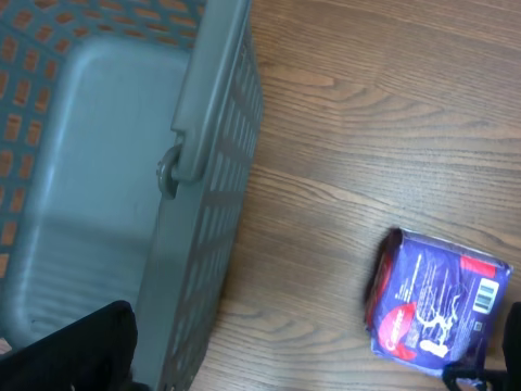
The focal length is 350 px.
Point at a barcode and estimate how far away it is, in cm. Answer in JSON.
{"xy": [487, 291], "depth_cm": 34.7}
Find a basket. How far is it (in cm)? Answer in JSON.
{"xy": [99, 74], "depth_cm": 41.7}
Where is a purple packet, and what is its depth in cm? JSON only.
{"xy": [441, 281], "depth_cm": 34.7}
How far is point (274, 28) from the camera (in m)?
0.421
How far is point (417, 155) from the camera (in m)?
0.410
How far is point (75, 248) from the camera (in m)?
0.412
